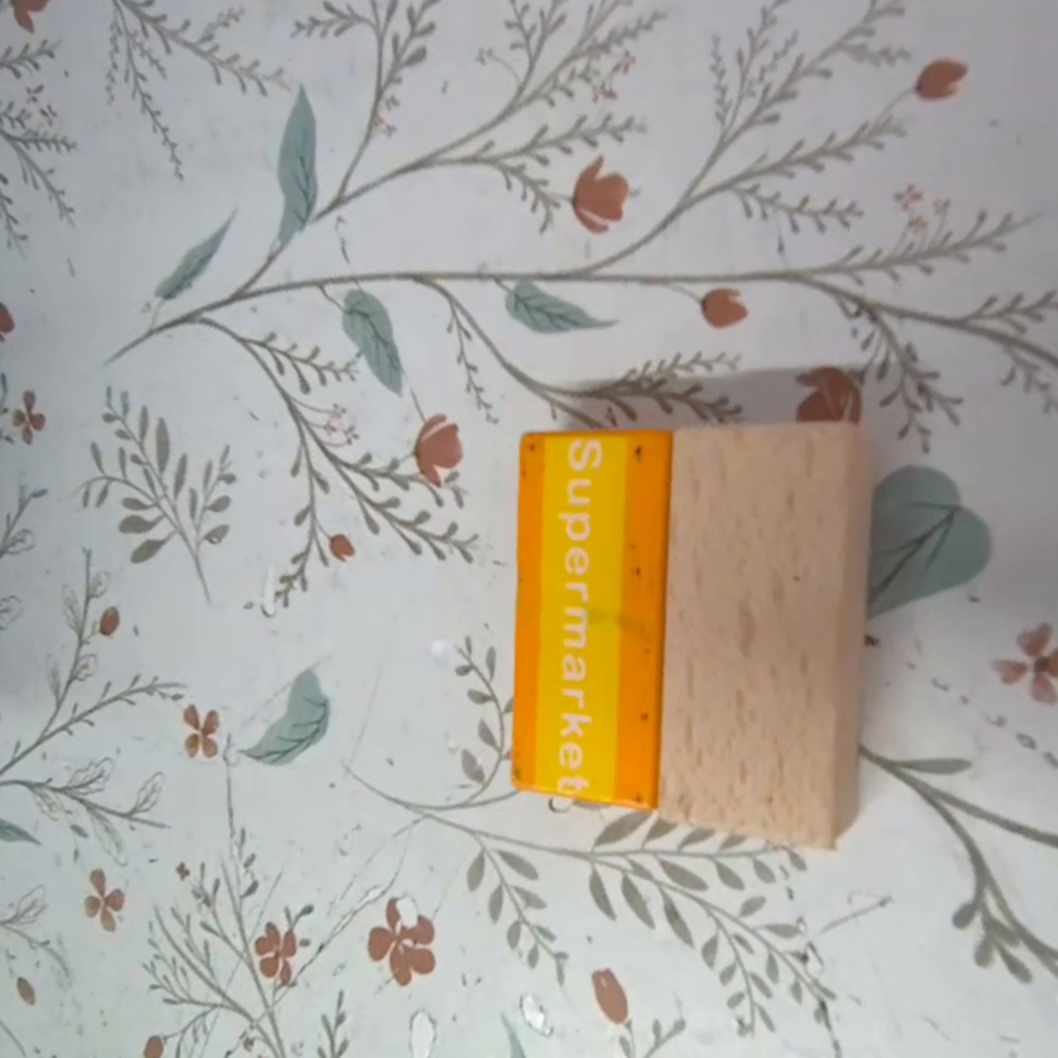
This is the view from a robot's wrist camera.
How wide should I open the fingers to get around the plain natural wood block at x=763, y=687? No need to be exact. 0.03 m
